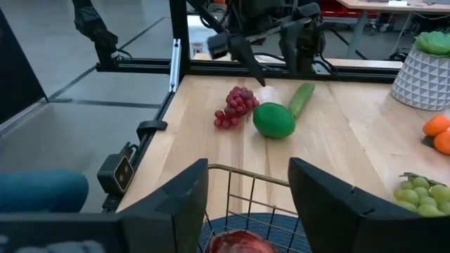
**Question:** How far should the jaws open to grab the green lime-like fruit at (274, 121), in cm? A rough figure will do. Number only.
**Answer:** 8

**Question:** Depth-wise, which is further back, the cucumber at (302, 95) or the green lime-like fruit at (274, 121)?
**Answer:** cucumber

